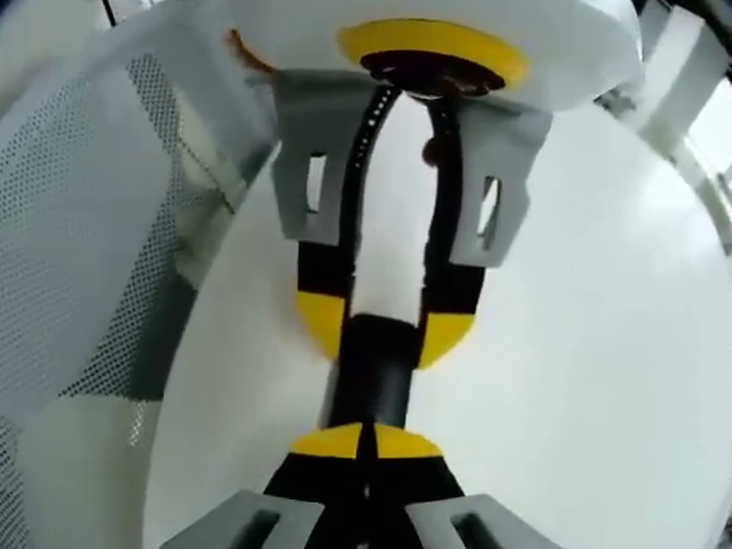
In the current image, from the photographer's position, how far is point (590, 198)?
0.821 ft

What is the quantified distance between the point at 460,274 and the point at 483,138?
5.4cm

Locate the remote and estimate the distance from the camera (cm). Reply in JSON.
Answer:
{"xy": [376, 373], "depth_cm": 13.6}

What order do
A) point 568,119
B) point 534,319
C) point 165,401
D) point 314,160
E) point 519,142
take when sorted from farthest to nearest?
1. point 568,119
2. point 314,160
3. point 534,319
4. point 165,401
5. point 519,142

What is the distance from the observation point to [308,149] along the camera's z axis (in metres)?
0.093

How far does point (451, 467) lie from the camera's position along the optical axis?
13.4cm

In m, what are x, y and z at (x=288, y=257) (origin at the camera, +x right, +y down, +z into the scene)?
(-0.049, -0.010, 0.178)

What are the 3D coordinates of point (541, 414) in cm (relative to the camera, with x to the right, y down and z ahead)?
(11.6, 9.2, 15.0)

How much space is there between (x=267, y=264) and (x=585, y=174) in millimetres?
367

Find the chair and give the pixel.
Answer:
(46,233)

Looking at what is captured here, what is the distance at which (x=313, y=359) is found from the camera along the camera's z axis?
153 millimetres

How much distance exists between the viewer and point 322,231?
0.361ft

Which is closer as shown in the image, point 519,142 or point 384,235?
point 519,142

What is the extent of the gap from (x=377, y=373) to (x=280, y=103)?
0.123 metres

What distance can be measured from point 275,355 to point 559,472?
20.5 cm

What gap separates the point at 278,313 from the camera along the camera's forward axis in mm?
162

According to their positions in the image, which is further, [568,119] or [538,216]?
[568,119]

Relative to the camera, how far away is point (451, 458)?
0.136 meters

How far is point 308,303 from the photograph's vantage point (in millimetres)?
126
